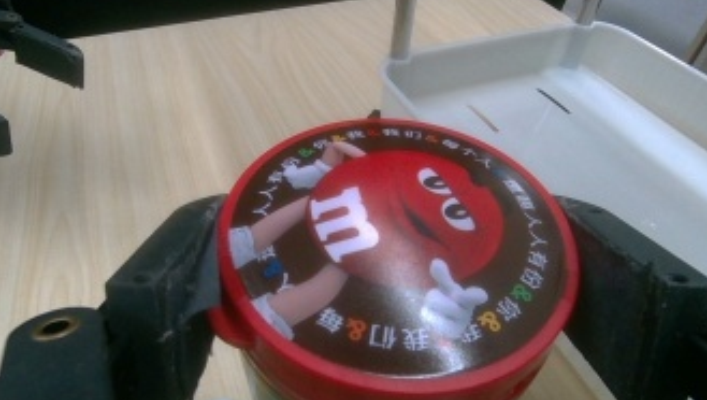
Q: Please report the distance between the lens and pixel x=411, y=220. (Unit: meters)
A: Estimated at 0.084m.
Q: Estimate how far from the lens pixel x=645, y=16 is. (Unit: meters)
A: Depth: 1.886m.
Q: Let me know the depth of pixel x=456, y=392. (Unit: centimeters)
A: It's roughly 6.5cm from the lens.
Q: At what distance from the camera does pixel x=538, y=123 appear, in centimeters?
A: The depth is 33.1cm.
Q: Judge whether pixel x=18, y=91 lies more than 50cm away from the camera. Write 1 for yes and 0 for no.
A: 0
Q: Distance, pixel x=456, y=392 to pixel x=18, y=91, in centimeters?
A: Close to 44.6cm.
